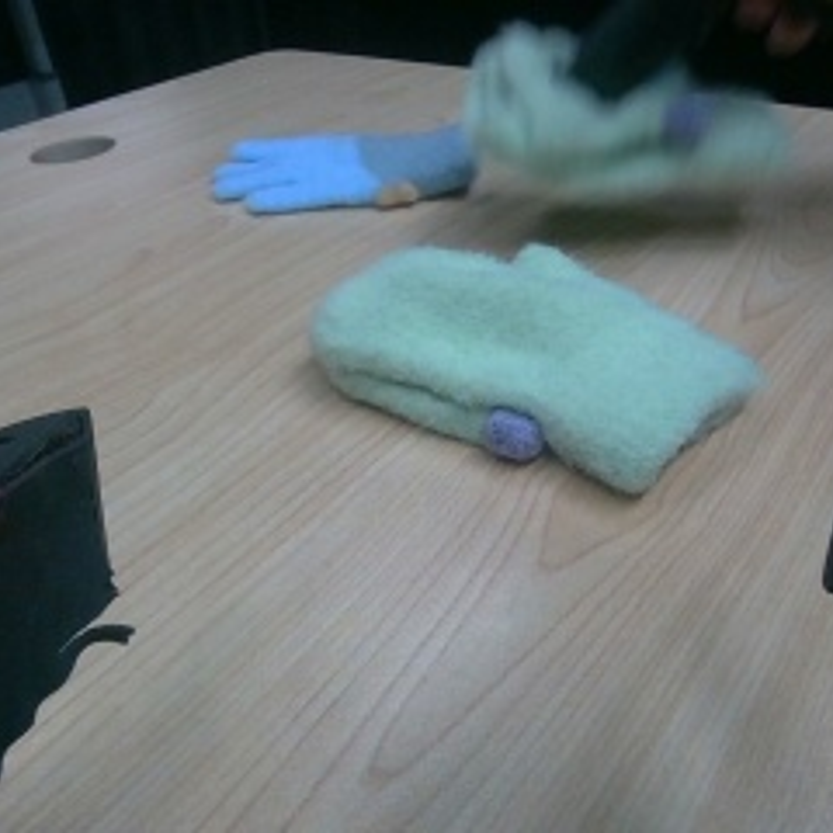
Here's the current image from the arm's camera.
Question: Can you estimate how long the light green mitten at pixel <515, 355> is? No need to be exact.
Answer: 11 cm.

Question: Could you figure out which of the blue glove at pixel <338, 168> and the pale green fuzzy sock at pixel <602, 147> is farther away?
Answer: The blue glove.

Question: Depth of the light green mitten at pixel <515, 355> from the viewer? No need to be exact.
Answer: 20 cm.

